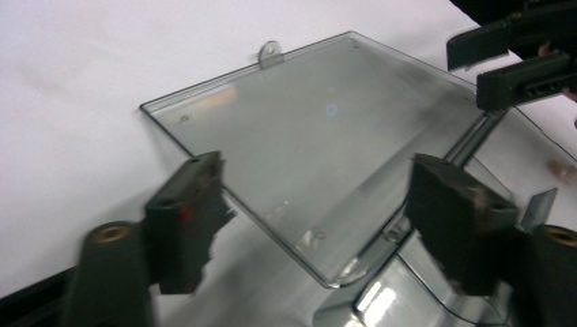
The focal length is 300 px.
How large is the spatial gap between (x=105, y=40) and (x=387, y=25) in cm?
24.1

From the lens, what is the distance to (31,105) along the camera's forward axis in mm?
132

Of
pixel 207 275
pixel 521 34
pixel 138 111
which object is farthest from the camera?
pixel 521 34

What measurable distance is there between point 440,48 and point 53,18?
1.034 feet

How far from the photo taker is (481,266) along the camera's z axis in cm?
6.3

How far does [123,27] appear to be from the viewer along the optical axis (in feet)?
0.566

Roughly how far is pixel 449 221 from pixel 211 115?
12.8cm

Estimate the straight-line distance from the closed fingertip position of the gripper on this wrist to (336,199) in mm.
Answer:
51

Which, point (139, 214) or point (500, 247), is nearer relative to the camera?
point (500, 247)

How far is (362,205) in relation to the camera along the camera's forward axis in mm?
163

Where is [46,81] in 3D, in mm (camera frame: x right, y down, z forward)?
(-115, -39, 140)

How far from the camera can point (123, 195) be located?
12.5 centimetres

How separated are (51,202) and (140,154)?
1.51 inches

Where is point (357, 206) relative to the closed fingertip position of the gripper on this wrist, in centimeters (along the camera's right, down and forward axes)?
(2.8, 1.7, 4.9)

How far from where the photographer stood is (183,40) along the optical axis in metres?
0.184

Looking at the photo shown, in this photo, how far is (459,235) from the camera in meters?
0.067

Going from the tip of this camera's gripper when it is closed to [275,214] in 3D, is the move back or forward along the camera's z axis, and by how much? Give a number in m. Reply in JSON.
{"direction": "forward", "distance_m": 0.031}

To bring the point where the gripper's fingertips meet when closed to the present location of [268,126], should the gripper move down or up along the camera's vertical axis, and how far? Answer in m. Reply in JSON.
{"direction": "up", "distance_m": 0.028}

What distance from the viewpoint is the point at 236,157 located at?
0.502ft

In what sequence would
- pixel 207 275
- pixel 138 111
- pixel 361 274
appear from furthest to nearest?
1. pixel 138 111
2. pixel 207 275
3. pixel 361 274

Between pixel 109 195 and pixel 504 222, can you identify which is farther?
pixel 109 195

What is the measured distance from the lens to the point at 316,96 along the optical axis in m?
0.198

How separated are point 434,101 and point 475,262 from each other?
209mm

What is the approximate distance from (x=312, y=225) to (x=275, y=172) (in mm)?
33

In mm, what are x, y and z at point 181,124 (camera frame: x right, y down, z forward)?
(-55, -20, 152)

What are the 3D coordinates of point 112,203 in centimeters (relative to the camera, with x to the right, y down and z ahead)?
(-7.3, 1.7, 12.2)

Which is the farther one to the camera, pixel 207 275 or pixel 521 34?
pixel 521 34
